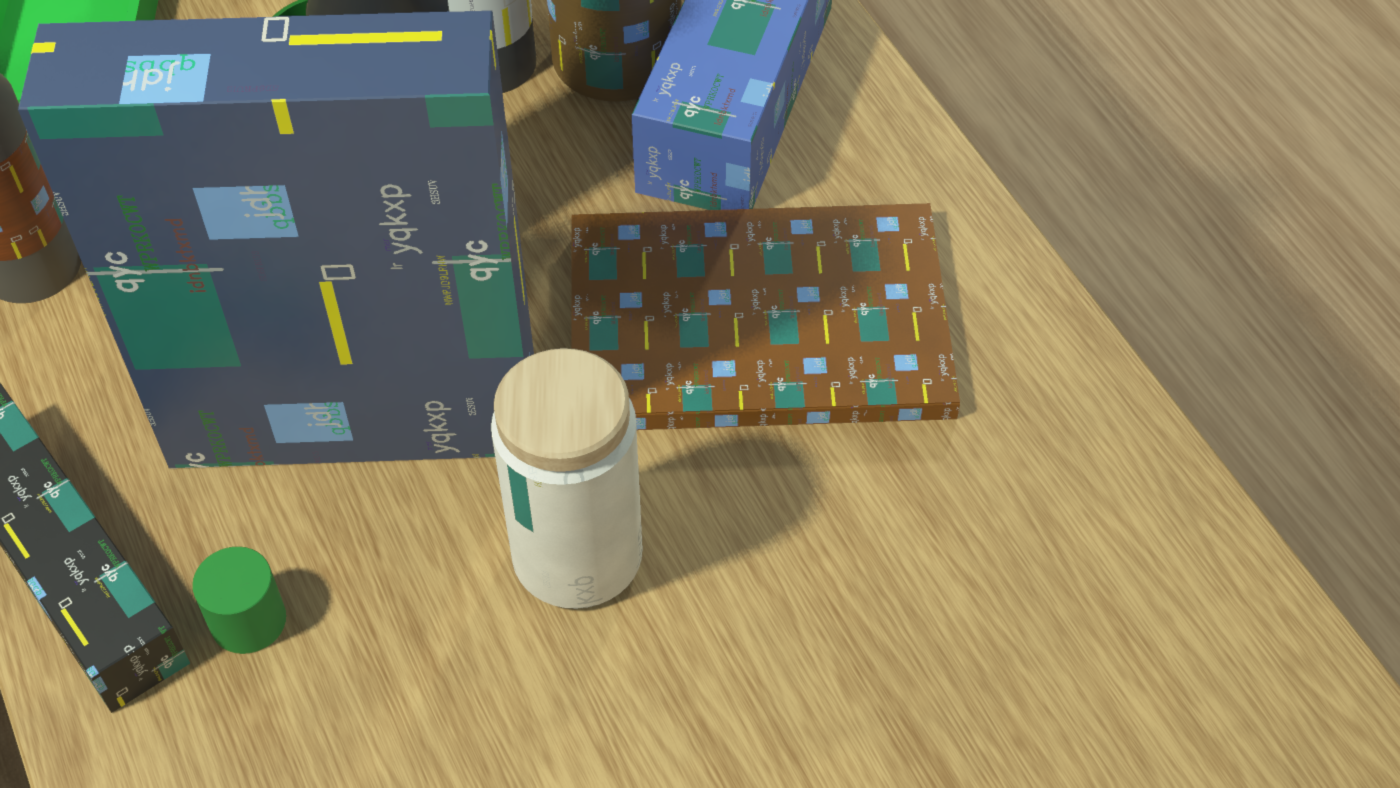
The actual distance between the box @ 292,227 and the surface at 552,489 is close to 176 mm.
Looking through the camera, the cylinder @ 239,599 is about 959 mm away.
From the camera's viewpoint, the closer of the surface at 333,84 and the surface at 105,334 is the surface at 333,84.
The depth of the jar @ 569,477 is 899 mm.
